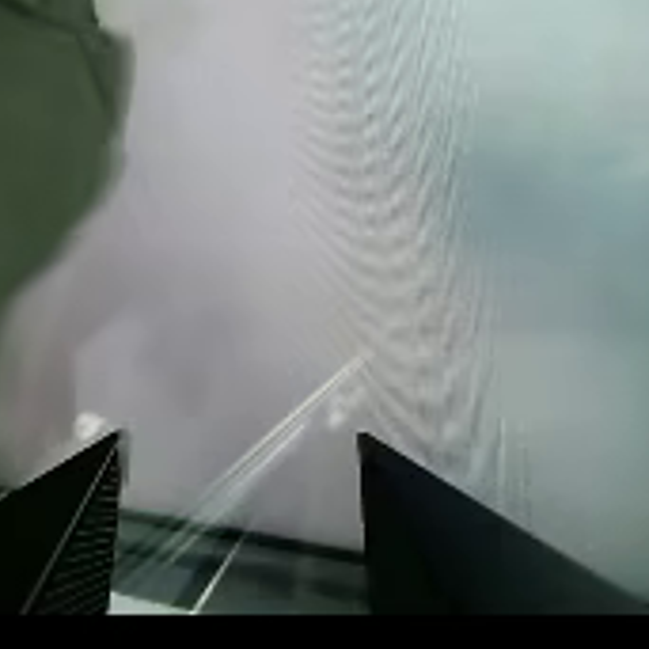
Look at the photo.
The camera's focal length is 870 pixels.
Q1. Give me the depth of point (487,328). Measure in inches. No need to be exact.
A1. 11 in

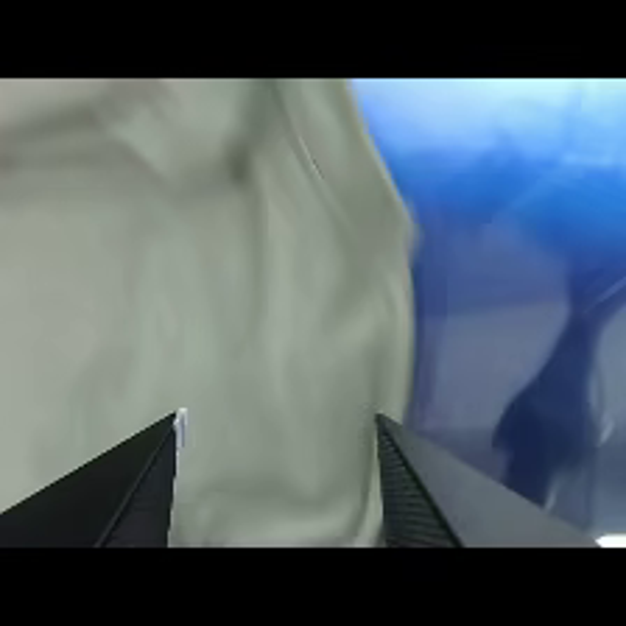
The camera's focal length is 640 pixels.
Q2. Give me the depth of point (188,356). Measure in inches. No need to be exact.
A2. 13 in

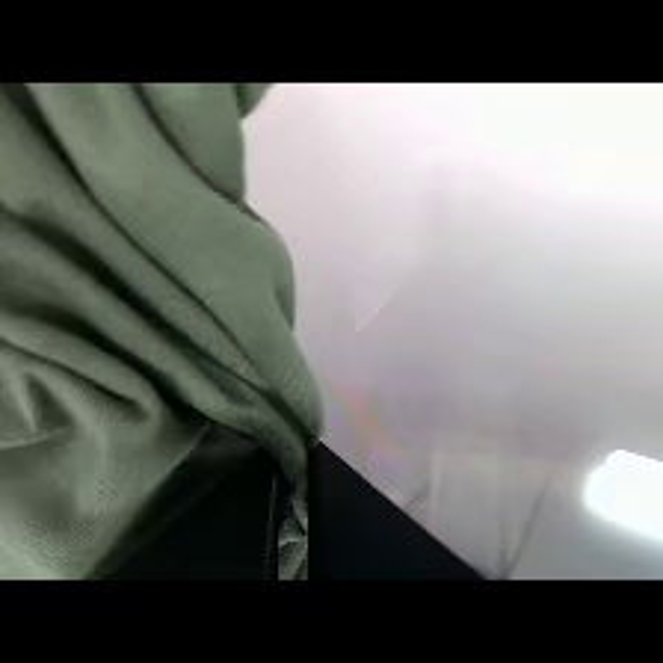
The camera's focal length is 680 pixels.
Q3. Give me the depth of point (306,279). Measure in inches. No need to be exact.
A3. 6 in

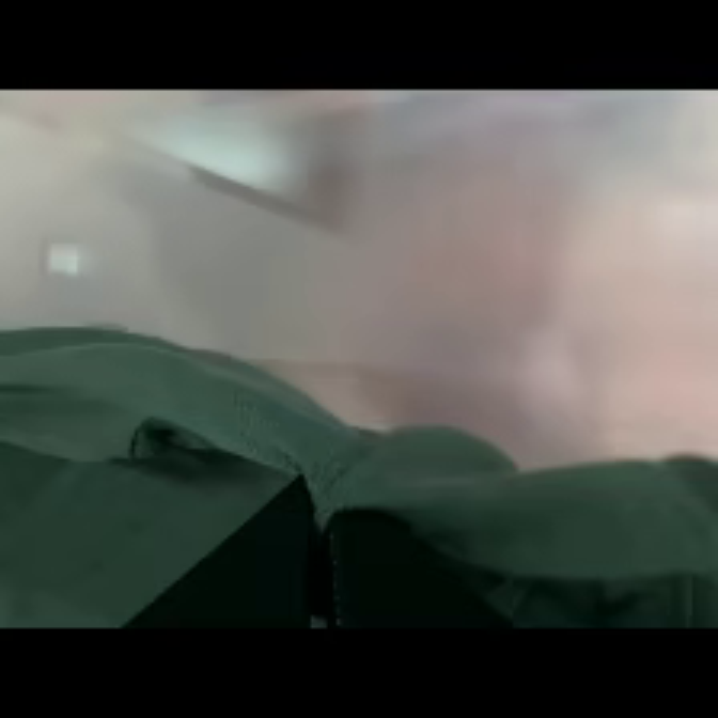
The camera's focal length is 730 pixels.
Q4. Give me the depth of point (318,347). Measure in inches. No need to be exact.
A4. 15 in

